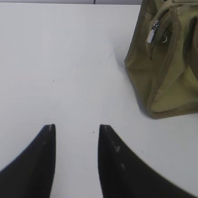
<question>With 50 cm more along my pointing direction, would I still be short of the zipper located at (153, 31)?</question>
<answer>No</answer>
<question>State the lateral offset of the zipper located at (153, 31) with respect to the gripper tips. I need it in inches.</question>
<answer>5.0 in right</answer>
